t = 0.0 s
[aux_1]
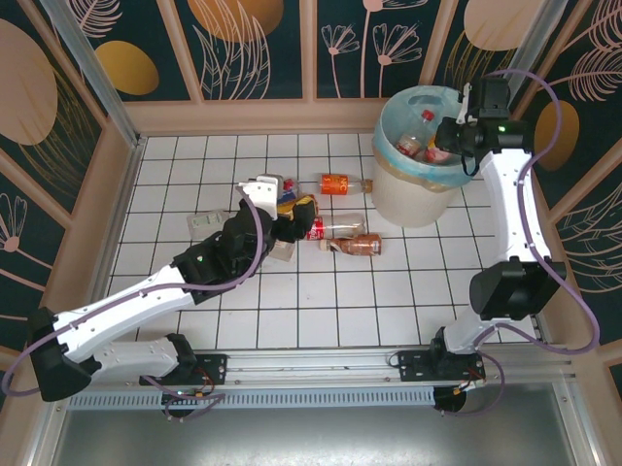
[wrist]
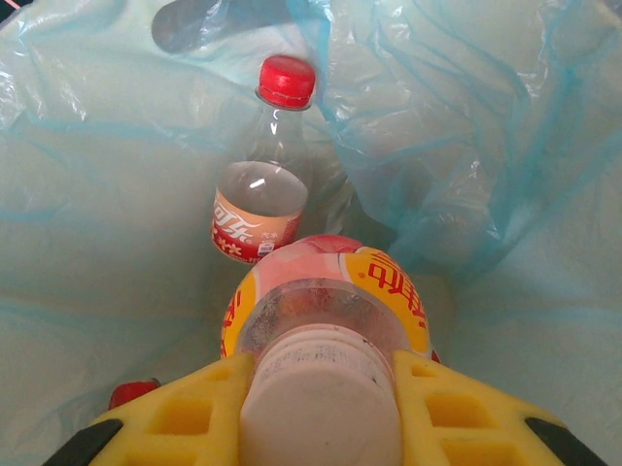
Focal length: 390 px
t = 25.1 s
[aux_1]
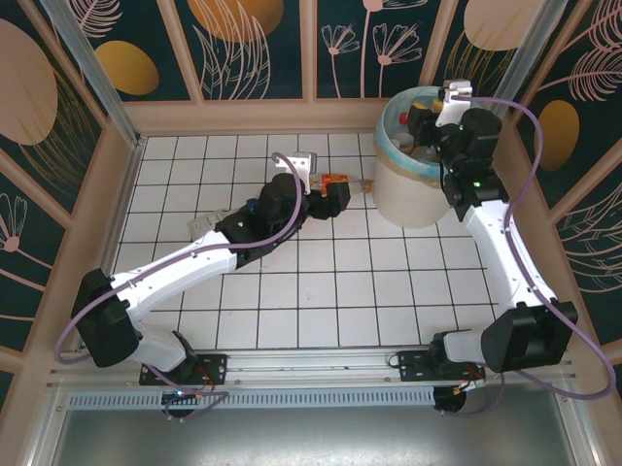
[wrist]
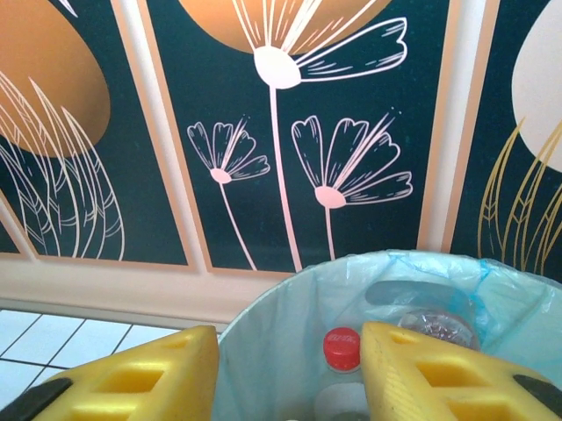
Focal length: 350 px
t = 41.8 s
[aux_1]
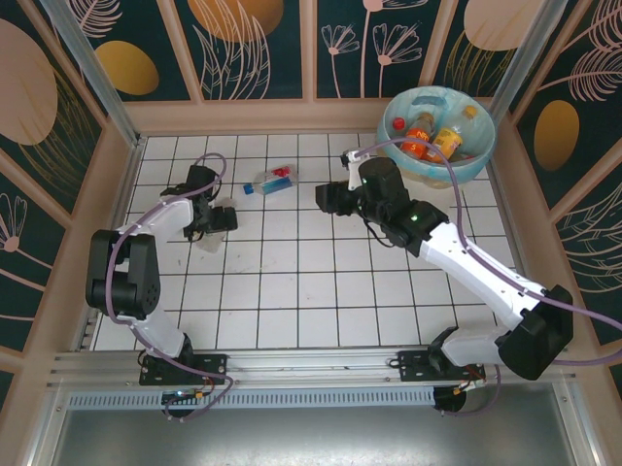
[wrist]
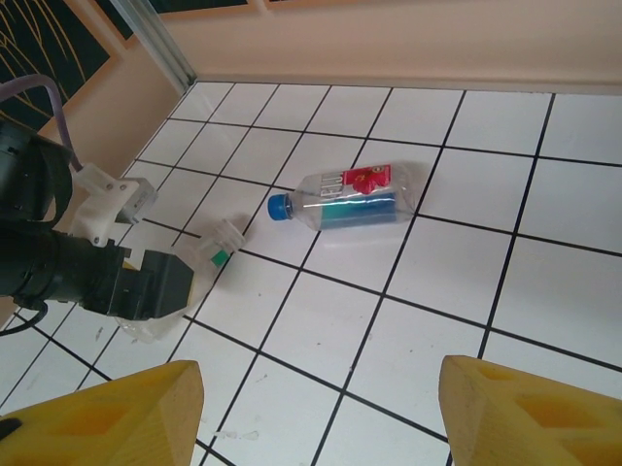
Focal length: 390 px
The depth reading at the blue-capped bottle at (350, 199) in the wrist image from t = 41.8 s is 40 cm.
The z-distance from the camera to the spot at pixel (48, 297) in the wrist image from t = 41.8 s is 30 cm.
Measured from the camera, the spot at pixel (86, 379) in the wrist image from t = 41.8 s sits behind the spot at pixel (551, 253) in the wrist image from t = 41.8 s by 11 cm.
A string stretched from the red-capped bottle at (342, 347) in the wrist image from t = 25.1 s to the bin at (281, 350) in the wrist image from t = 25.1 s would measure 5 cm.
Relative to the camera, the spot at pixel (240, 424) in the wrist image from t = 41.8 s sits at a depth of 36 cm.
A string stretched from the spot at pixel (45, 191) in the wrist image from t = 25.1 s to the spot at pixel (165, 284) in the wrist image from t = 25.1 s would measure 24 cm.
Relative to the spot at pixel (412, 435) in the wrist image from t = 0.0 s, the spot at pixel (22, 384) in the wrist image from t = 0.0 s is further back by 12 cm.
